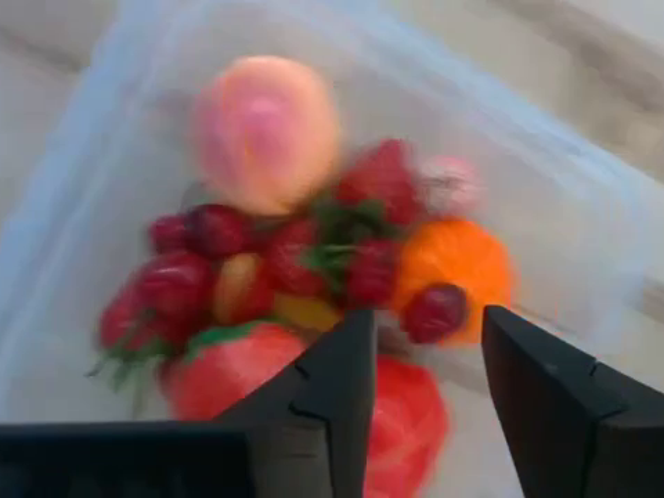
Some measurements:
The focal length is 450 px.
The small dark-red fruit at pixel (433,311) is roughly 0.028 metres across.
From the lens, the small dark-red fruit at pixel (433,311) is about 0.169 metres away.
